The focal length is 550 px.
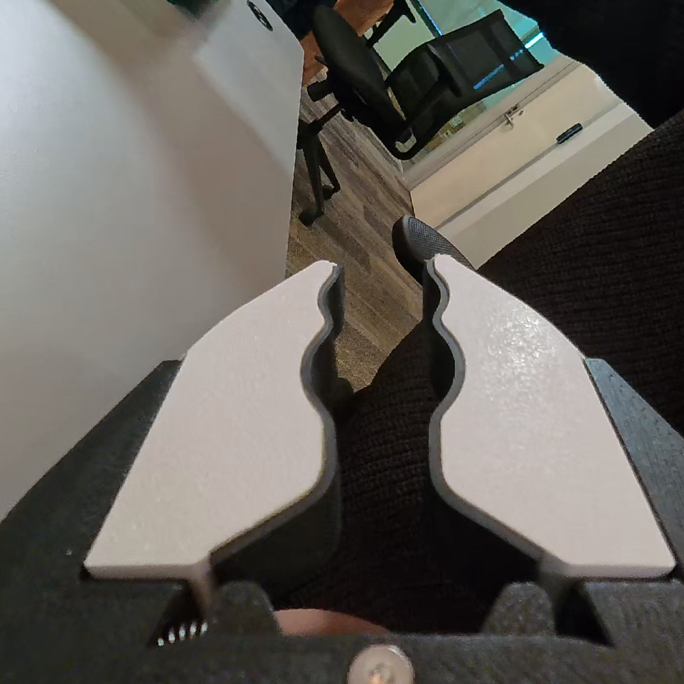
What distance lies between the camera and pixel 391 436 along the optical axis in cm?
26.8

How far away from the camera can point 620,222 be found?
0.266m

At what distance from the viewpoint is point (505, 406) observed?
0.083 metres

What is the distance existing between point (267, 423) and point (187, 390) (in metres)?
0.016

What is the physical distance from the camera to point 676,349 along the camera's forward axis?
9.21 inches

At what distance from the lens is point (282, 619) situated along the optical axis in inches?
7.04

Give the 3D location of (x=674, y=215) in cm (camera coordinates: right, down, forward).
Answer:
(16.3, -6.2, 25.2)

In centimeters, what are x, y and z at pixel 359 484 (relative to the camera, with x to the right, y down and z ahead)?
(1.0, 6.6, 26.5)

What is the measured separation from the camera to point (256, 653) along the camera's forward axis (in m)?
0.055

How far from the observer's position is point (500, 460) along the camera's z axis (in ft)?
0.245

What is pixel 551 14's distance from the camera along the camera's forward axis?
14.79 inches

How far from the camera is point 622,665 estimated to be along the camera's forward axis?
0.051 metres

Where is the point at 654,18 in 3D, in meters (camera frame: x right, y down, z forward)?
(0.207, -0.214, 0.334)
